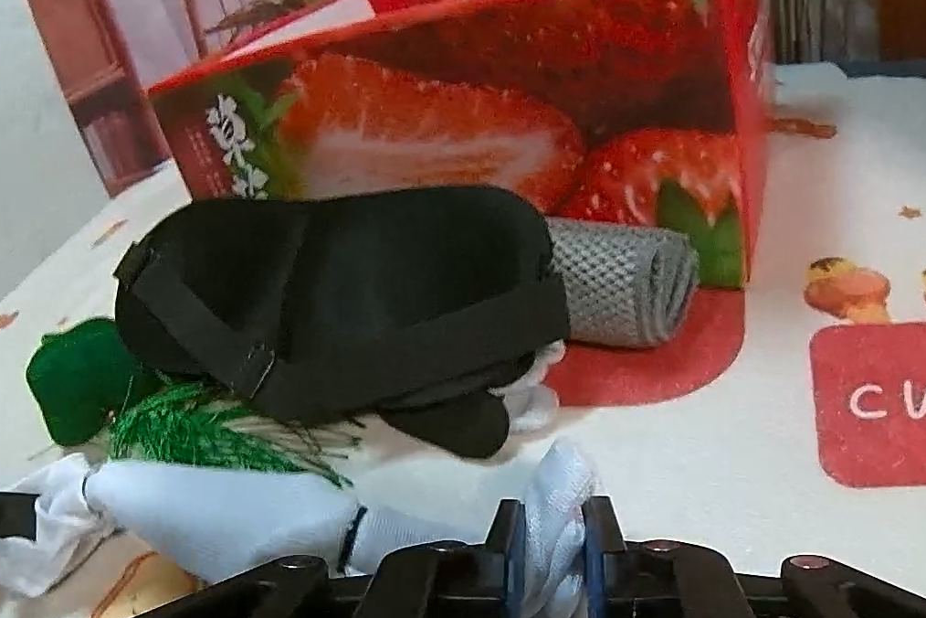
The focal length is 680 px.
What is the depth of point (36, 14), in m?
0.73
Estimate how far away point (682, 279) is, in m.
0.25
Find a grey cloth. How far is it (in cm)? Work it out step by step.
Location: (628, 278)
Edges: (613, 346), (625, 226)
Span in the image = √((625 - 613)² + (346 - 226)²) = 121 px
Actual span ≈ 4.4 cm
Distance = focal length · actual span / span in the image = 680 · 4.4 / 121 = 24.7 cm
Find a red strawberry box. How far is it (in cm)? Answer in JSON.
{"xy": [593, 75], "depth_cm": 23.1}
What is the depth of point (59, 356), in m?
0.26
